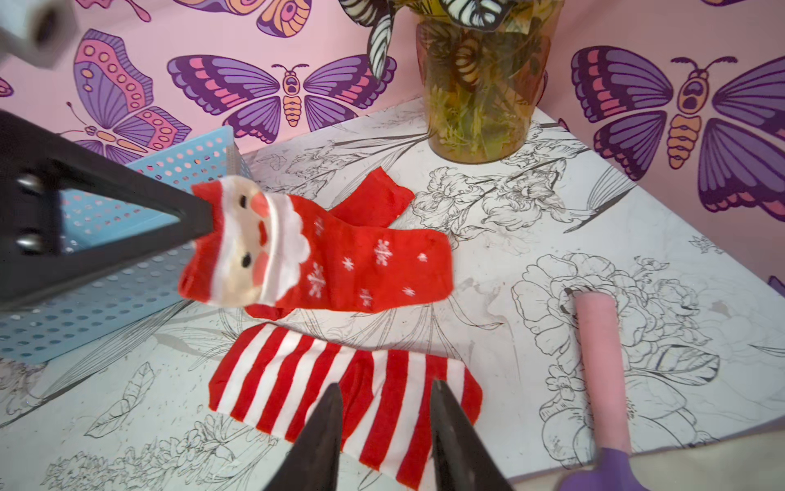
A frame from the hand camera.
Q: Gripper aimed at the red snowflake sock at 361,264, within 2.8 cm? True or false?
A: False
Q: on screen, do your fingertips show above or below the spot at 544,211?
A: Below
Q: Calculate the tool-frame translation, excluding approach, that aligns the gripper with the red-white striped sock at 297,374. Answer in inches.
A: 3.1 in to the left and 4.7 in down
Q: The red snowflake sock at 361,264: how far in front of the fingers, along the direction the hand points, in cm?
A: ~17.4 cm
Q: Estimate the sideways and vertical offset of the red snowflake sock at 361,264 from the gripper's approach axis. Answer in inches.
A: 1.0 in to the left and 2.1 in down
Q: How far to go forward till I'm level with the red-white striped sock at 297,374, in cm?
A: ~10.7 cm
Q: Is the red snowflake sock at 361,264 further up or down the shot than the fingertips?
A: Up
